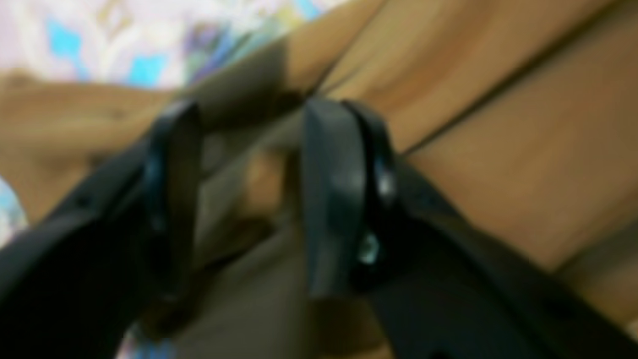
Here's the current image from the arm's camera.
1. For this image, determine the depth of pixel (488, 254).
2.9 inches.
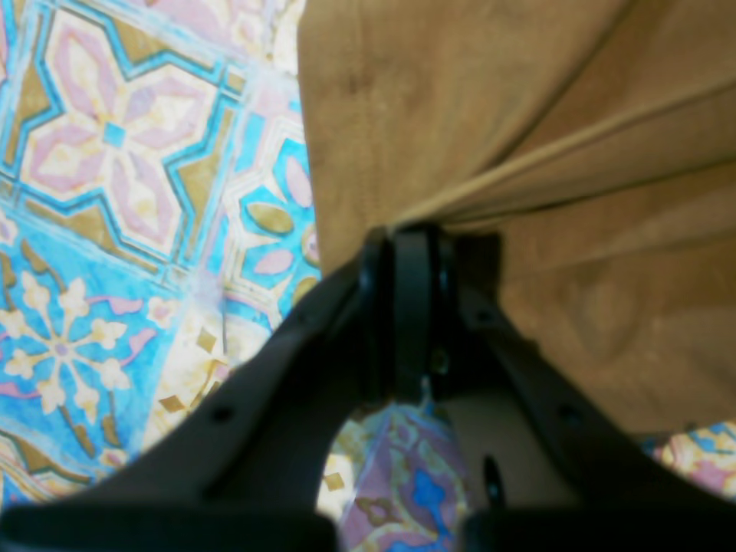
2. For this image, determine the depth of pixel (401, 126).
5.1 inches.
